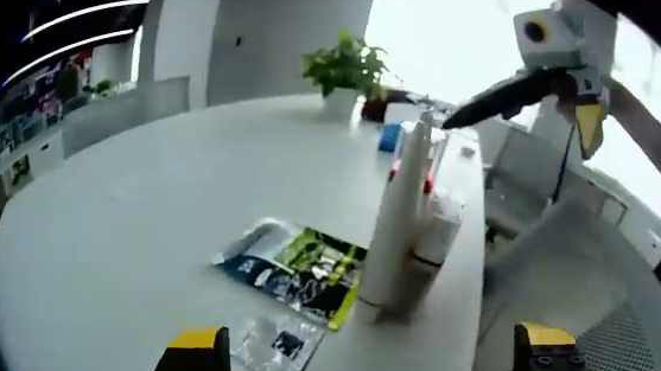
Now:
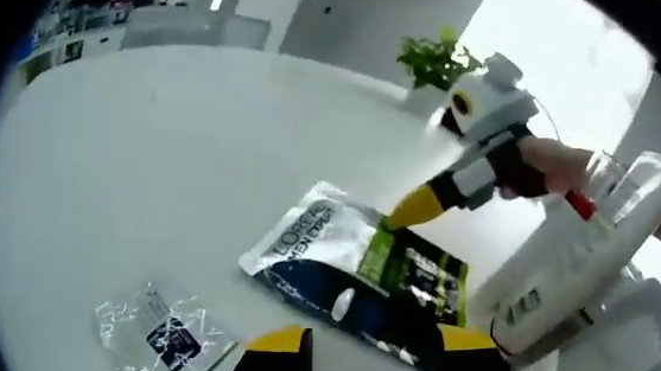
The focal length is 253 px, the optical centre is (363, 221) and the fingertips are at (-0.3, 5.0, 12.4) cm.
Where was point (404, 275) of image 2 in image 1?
[310, 261]
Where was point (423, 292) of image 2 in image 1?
[321, 270]
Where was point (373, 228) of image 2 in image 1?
[295, 235]
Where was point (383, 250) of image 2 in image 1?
[300, 247]
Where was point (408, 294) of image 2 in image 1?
[308, 272]
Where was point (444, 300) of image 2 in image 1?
[339, 275]
